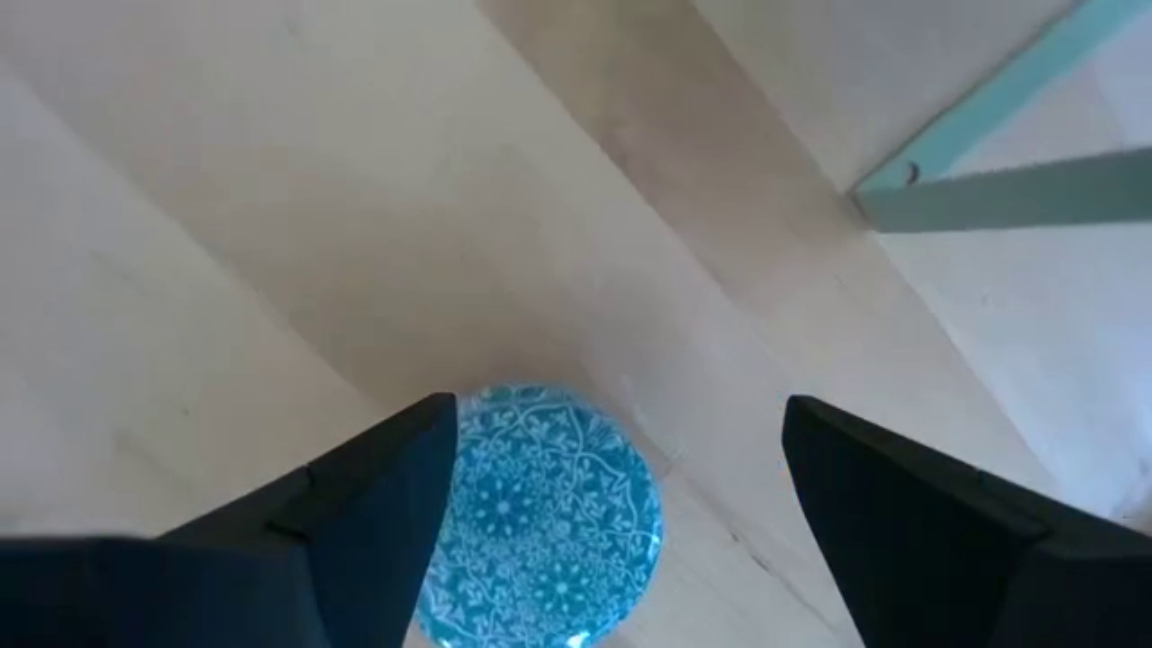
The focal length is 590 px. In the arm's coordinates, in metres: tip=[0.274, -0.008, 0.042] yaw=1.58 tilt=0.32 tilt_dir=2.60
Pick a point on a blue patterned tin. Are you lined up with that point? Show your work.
Blue patterned tin: pixel (548, 513)
Going straight down, the gripper lands at: (577, 370)
Error right in the image ≈ -0.015 m
Error up in the image ≈ -0.020 m
Image right, in the arm's axes = (cos(yaw), sin(yaw)) = (cos(1.58), sin(1.58)) = (-0.009, 1.000)
Image up, in the arm's axes = (-sin(yaw), cos(yaw)) = (-1.000, -0.009)
Move = error right * image right + error up * image up = -0.015 * (-0.009, 1.000) + (-0.020) * (-1.000, -0.009) = (0.020, -0.015) m
Goal = tip + move = (0.274, -0.008) + (0.020, -0.015) = (0.294, -0.023) m
Length of the move = sqrt(0.020^2 + (-0.015)^2) = 0.025 m
Lined up (within 0.02 m)? 0.025 >= 0.02, so no
